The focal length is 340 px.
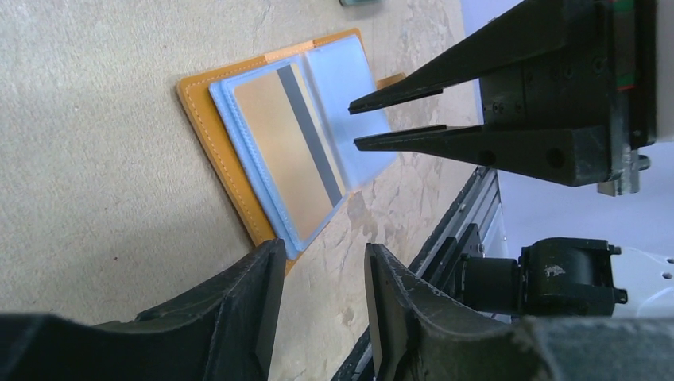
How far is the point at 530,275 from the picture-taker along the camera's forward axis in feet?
1.145

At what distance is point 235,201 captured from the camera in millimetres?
157

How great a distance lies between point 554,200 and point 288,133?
0.585 m

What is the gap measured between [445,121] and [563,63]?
310mm

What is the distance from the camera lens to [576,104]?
123mm

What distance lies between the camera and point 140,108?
0.130 meters

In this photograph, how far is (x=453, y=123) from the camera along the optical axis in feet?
1.496

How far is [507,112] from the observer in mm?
152

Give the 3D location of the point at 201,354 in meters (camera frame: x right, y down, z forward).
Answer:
(-0.025, 0.029, 0.060)

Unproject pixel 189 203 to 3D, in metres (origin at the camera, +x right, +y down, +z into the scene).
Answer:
(-0.064, 0.005, 0.145)

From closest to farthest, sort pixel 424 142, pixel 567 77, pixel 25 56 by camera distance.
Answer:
pixel 25 56 < pixel 567 77 < pixel 424 142

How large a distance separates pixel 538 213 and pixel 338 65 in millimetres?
553

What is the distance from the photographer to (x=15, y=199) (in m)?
0.100

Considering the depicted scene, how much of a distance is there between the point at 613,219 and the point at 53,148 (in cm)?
71.0

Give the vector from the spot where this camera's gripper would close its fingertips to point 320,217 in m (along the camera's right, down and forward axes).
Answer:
(-0.005, -0.009, 0.052)

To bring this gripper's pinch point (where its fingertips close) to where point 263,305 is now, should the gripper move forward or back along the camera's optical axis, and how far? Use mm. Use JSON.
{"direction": "back", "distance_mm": 42}

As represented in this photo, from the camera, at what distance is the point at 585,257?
327mm

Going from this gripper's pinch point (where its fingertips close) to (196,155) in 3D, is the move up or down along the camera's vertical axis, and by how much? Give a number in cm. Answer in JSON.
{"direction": "up", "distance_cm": 4.1}

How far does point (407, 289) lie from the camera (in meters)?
0.090

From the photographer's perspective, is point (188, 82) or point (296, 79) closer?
point (188, 82)

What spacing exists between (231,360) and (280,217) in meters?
0.101

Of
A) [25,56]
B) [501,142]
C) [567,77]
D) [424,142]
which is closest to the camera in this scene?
[25,56]

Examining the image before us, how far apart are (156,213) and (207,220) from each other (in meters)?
0.022

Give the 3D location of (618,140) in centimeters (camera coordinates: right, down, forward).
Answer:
(9.6, -1.8, 11.7)

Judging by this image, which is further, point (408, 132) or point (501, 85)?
point (408, 132)

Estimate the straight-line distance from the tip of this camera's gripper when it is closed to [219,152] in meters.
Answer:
0.063

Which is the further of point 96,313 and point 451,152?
point 451,152
